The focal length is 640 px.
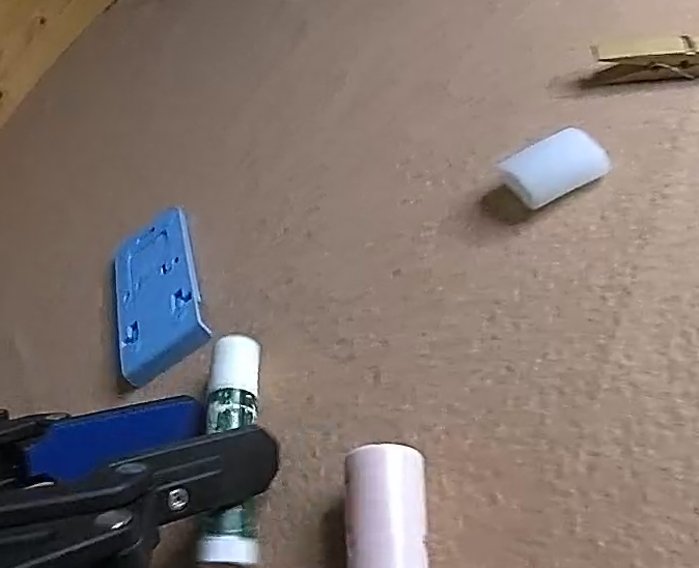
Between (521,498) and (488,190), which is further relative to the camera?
(488,190)

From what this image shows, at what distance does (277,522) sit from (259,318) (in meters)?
0.07

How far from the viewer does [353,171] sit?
240 mm

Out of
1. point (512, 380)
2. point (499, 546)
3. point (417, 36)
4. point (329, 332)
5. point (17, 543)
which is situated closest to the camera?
point (17, 543)

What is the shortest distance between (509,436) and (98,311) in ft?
0.61

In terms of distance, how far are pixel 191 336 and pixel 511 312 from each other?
0.359 ft

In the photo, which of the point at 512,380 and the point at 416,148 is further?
the point at 416,148

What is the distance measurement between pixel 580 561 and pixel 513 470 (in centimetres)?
2.9

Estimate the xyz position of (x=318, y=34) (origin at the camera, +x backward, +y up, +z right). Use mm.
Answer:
(-316, 130, -20)

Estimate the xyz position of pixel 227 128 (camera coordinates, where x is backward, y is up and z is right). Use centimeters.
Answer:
(-29.7, 7.6, -5.9)

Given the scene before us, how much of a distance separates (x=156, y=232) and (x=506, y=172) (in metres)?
0.15

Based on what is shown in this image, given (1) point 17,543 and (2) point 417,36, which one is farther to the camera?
(2) point 417,36

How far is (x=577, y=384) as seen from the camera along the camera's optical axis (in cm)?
15.7

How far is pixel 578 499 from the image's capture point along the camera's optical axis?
0.14 m

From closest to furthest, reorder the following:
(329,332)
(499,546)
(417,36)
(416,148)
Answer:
1. (499,546)
2. (329,332)
3. (416,148)
4. (417,36)

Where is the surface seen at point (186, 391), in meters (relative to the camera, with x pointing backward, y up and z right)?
(-0.214, -0.035, -0.057)

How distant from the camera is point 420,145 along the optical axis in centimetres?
23.4

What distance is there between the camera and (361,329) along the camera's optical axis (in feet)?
0.64

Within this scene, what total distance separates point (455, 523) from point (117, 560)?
87 millimetres

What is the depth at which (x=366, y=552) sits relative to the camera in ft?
0.45

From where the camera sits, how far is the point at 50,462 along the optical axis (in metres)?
0.16

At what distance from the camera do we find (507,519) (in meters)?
0.14

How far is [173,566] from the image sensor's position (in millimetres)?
178
